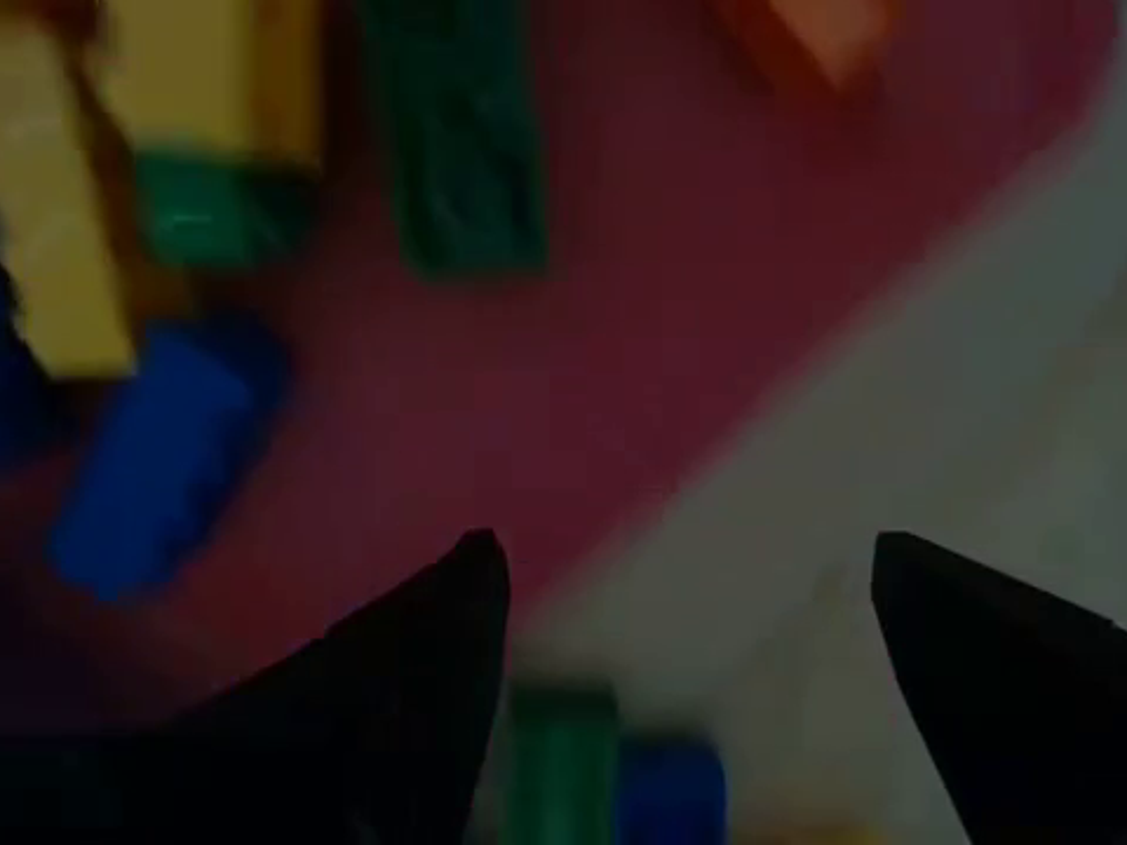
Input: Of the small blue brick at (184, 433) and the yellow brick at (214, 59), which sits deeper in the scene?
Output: That's the small blue brick.
